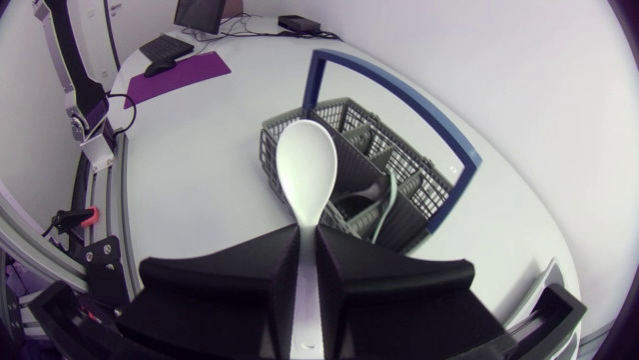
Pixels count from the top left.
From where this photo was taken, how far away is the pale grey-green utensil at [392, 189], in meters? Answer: around 0.210 m
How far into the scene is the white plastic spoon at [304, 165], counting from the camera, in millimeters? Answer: around 100 mm
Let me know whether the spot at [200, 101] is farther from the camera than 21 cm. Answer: yes
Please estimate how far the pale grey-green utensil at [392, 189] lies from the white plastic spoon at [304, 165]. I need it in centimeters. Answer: around 13.9 cm
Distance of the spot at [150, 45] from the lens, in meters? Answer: around 0.801 m
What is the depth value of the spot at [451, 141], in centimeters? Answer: around 14.7 cm
